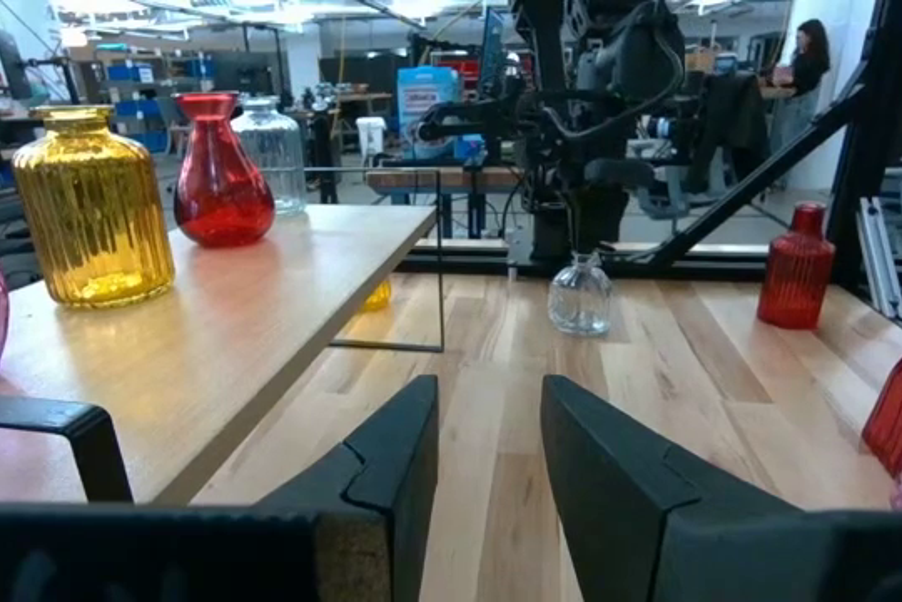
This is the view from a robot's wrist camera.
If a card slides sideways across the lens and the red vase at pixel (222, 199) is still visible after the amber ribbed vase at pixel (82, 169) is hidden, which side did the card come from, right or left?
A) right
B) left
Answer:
B)
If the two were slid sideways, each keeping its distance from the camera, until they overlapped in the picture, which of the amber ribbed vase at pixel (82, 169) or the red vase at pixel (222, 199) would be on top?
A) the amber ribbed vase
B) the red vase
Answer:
A)
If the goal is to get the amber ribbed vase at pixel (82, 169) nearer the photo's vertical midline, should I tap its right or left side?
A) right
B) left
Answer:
B)
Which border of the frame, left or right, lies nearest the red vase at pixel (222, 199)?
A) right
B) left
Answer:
B)
